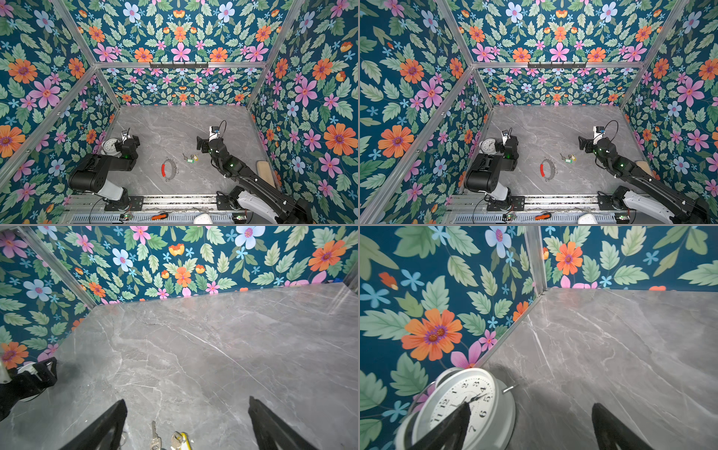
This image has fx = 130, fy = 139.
What's the remaining forward stroke to the white clock at pixel x=476, y=391? [cm]
Answer:
5.8 cm.
In order to align with the white clock at pixel x=476, y=391, should the arm translate left or right?
Answer:
Left.
